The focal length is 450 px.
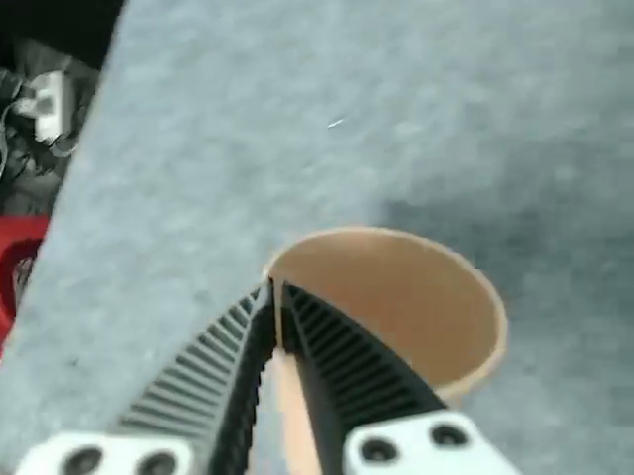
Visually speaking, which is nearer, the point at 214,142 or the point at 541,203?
the point at 541,203

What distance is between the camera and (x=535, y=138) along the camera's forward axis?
0.18m

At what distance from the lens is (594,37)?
7.10 inches

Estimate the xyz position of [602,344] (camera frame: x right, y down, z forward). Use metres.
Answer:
(0.112, 0.041, 0.175)

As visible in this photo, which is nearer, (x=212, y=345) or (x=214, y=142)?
(x=212, y=345)

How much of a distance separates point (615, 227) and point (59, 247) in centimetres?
27.9

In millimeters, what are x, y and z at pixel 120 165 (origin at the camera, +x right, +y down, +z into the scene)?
(-109, -41, 250)

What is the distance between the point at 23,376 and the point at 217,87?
203 mm

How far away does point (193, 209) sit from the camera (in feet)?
0.77

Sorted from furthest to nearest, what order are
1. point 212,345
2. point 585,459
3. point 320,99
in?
point 320,99 > point 585,459 > point 212,345

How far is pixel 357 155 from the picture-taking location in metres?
0.21

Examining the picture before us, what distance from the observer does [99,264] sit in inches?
9.89

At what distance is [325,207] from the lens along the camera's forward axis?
0.696 feet

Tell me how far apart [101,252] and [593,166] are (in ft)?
0.80

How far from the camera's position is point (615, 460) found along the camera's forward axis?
0.565 feet

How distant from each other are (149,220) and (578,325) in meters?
0.21

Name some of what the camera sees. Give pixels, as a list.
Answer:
- tan paper cup (416,297)

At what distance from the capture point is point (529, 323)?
184 mm
